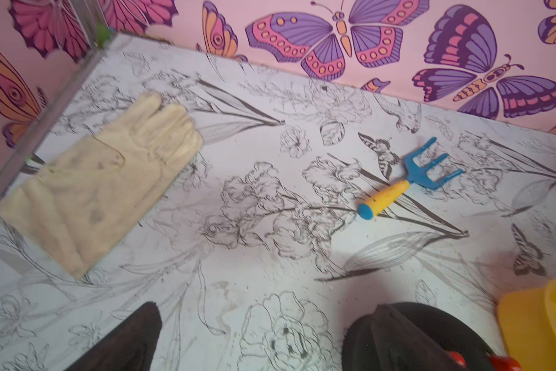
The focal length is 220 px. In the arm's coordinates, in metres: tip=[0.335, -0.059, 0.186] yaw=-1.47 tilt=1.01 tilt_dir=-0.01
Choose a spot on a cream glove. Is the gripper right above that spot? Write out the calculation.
Cream glove: at (79, 205)
Where the gripper would land: (241, 324)
Error right in the picture ~ -0.201 m
Error up in the picture ~ 0.117 m
Picture right, in the arm's axes = (cos(yaw), sin(yaw)) = (cos(-1.47), sin(-1.47)) = (0.101, -0.995)
Picture up, in the arm's axes = (-sin(yaw), cos(yaw)) = (0.995, 0.101)
Move = error right * picture right + error up * picture up = -0.201 * (0.101, -0.995) + 0.117 * (0.995, 0.101) = (0.096, 0.212) m
Goal = tip + move = (0.335, -0.059) + (0.096, 0.212) = (0.431, 0.153) m
Length of the move = sqrt(0.096**2 + 0.212**2) = 0.233 m
Lined up (within 0.02 m)? 0.233 >= 0.02, so no
